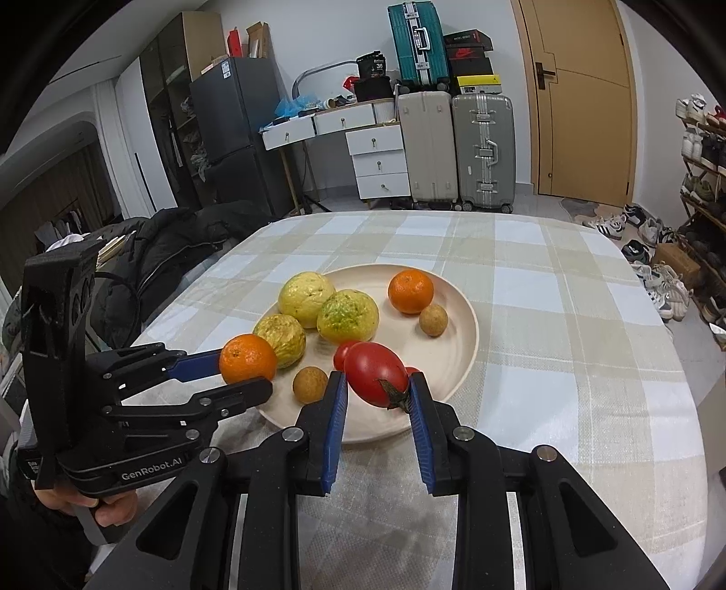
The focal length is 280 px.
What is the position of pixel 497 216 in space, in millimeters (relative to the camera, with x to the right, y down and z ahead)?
(211, -167, 429)

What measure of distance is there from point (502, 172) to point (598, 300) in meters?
1.863

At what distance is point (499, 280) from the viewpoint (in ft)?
0.958

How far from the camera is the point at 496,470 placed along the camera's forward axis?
0.060 metres

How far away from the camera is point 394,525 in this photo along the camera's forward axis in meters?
0.128

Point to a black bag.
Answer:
[375, 63]

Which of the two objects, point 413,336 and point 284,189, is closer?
point 413,336

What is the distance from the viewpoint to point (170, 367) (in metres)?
0.143

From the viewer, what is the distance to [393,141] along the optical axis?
1.734 m

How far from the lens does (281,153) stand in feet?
7.417

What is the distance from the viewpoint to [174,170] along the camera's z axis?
2.441 m

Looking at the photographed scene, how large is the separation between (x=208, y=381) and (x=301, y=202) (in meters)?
2.927

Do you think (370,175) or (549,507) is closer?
(549,507)

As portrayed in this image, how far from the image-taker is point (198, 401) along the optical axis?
11.1 cm

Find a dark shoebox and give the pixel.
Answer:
(467, 54)

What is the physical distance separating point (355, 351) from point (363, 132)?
2095 mm

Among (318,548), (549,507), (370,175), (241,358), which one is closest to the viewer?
(549,507)

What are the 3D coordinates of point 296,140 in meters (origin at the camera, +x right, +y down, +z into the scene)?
(-0.650, -1.426, 1.907)

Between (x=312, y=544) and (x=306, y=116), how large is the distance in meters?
2.399
